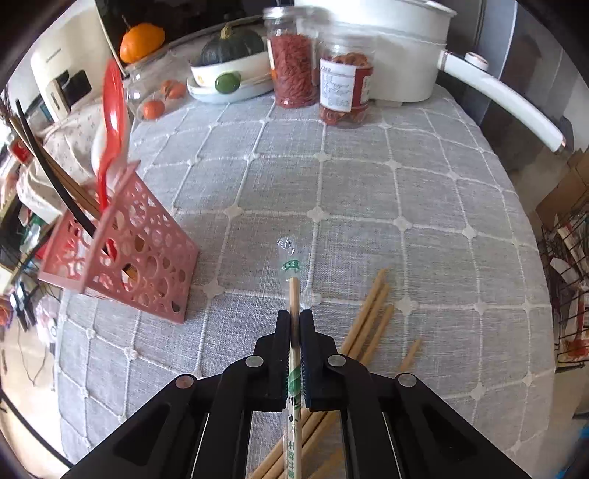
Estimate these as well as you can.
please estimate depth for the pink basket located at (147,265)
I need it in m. 0.115 metres
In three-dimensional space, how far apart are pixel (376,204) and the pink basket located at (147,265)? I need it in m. 0.177 metres
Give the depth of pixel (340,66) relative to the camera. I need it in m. 0.154 metres
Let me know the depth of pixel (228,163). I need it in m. 0.214 metres
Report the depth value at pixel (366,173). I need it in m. 0.195 metres
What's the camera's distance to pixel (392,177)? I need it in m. 0.192 metres
